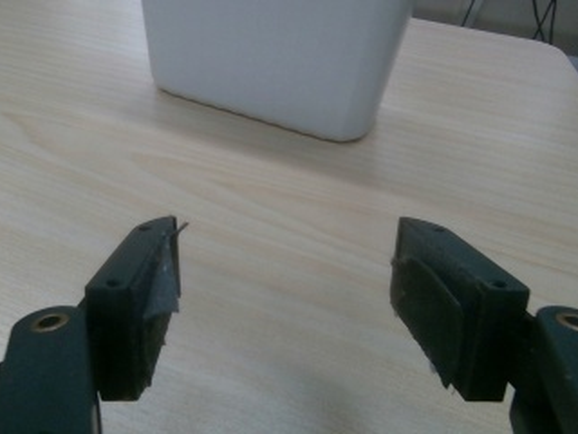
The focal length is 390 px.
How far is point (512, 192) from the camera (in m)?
0.191
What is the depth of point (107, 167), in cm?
20.1
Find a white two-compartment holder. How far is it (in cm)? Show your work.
Pixel: (280, 60)
Edges: (152, 70), (391, 70)
Size in the image = 391 - 152 = 239 px
Real size: about 14.1 cm
Depth = focal length * real size / size in the image = 390 * 14.1 / 239 = 23.0 cm
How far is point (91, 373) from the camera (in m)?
0.054
